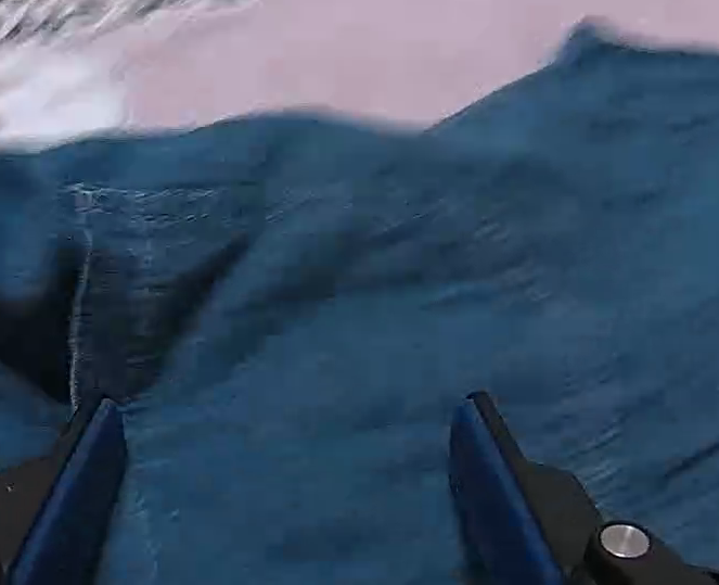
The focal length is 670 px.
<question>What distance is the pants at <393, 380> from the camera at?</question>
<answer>It's about 14 centimeters away.</answer>
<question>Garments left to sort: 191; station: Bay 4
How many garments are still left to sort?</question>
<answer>191 garments</answer>
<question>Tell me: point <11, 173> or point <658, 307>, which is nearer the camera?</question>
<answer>Point <11, 173>, I think.</answer>
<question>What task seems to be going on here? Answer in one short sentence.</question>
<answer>The gripper seems to be handling a piece of blue denim clothing, perhaps to fold or straighten it.</answer>
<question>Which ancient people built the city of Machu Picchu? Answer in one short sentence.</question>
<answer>Machu Picchu was built by the Inca.</answer>
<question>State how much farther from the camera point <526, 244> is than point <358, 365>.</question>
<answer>Depth difference is 2 centimeters.</answer>
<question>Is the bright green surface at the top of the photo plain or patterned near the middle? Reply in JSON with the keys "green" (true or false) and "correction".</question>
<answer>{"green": false, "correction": "The surface at the top is pale pink, not bright green, and it looks plain near the middle."}</answer>
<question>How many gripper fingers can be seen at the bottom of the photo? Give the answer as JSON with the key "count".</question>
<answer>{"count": 2}</answer>
